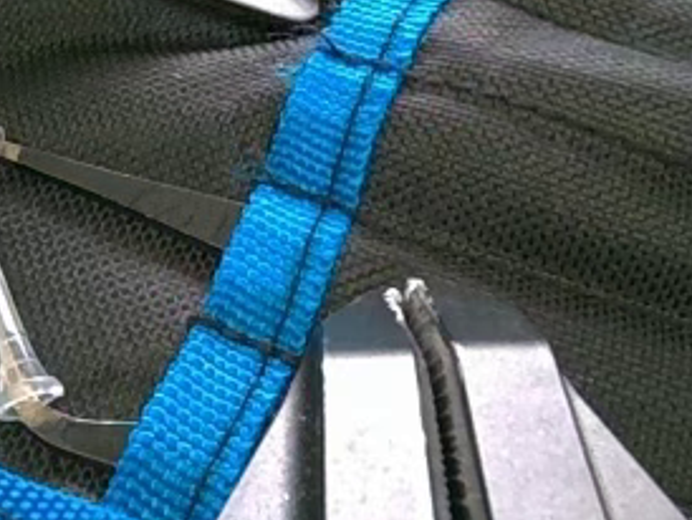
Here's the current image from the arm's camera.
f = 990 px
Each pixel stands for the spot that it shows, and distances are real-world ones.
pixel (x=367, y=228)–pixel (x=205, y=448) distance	0.03m
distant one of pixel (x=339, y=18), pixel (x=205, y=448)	pixel (x=339, y=18)
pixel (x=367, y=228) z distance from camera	0.11m
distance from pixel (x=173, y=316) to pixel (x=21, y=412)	0.02m
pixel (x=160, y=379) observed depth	0.10m
